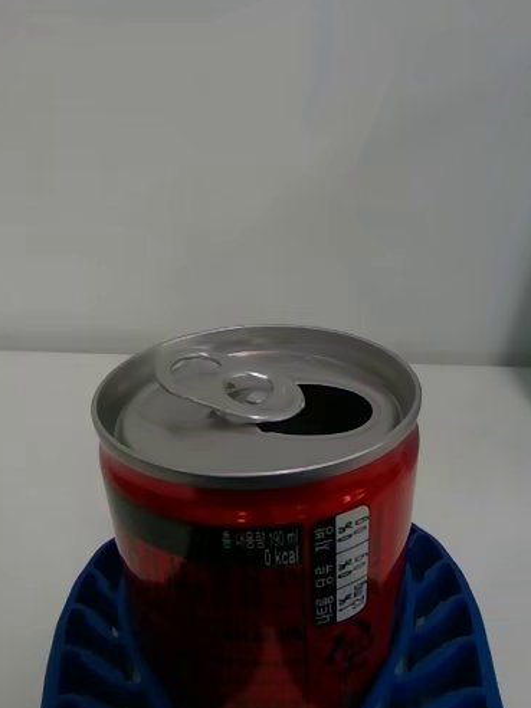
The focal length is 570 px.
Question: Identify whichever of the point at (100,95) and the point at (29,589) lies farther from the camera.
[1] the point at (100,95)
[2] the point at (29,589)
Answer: 1

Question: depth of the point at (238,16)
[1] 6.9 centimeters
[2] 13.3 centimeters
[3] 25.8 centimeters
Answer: 3

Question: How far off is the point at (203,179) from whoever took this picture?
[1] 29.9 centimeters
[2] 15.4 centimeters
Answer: 1

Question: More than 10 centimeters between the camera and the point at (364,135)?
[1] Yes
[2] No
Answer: 1

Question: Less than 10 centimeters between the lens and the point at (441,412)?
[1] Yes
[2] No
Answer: 2

